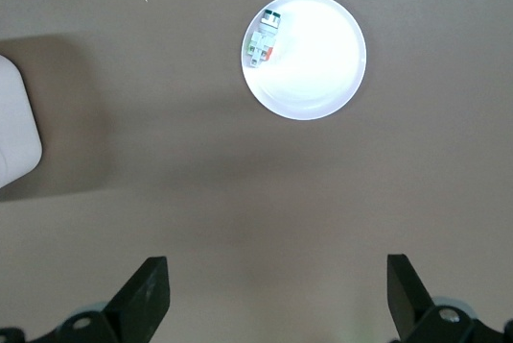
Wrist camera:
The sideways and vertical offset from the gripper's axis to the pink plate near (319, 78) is 4.1cm to the right and 8.7cm up.
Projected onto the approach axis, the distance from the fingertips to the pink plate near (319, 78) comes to 41.6cm.
